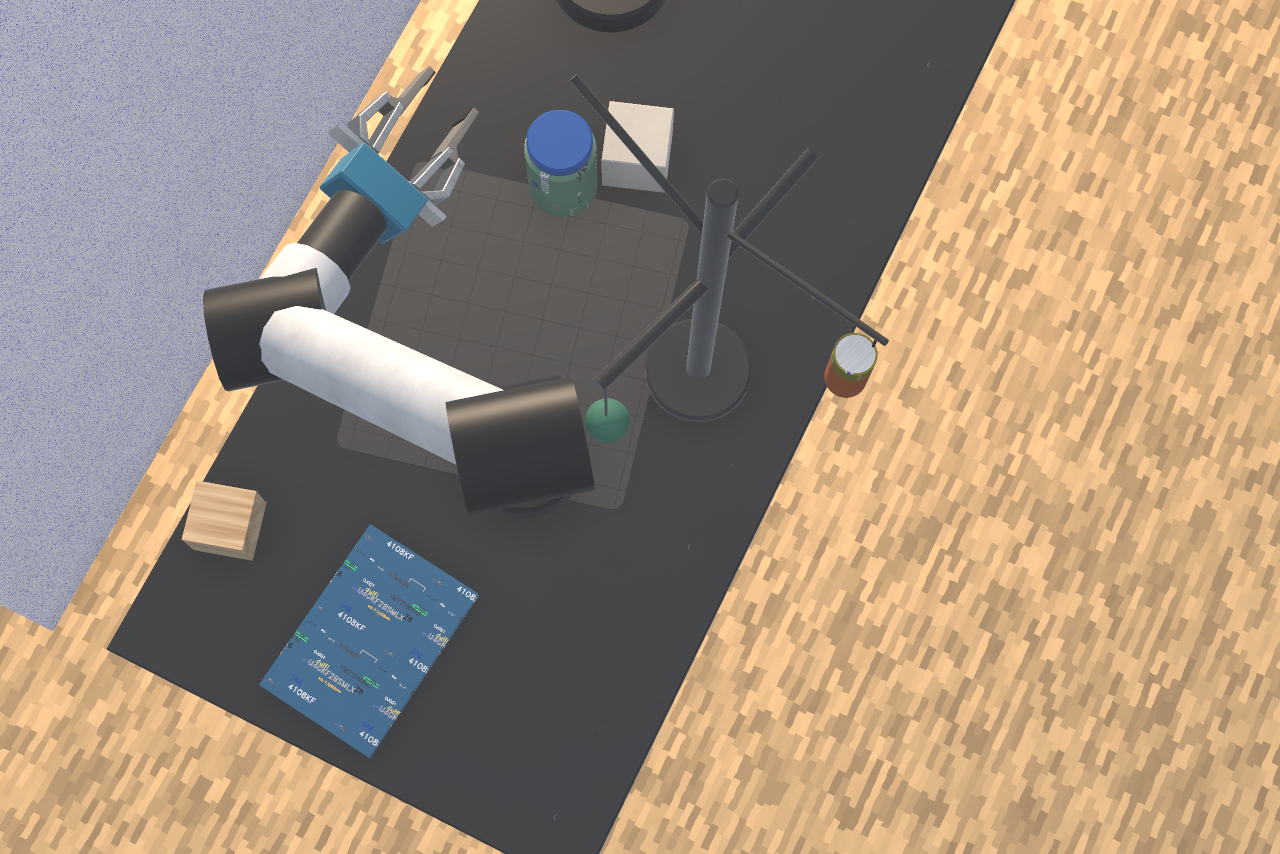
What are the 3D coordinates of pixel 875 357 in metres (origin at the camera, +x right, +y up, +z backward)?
(0.174, 0.051, -1.349)

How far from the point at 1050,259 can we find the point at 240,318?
62.09 inches

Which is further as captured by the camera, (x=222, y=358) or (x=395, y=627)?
(x=395, y=627)

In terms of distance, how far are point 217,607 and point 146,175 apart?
0.698 meters

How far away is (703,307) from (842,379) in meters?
0.236

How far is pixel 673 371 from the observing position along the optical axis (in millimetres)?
1776

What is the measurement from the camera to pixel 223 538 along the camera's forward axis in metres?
1.693

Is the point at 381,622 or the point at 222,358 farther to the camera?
the point at 381,622

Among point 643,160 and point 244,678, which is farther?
point 244,678

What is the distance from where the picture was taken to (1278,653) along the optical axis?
102.35 inches

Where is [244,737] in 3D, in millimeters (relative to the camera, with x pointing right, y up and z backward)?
(-555, -435, -2555)

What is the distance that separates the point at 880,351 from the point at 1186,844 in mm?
820

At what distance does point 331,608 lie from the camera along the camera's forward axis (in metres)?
1.718

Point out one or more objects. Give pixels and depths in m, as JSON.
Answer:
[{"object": "battery", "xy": [850, 365], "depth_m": 1.347}, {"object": "cube", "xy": [648, 135], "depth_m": 1.788}]

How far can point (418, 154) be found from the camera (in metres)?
1.850

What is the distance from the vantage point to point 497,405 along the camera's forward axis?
1.331 m

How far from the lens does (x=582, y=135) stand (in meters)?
1.729

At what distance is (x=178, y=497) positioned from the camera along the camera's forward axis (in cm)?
264.3
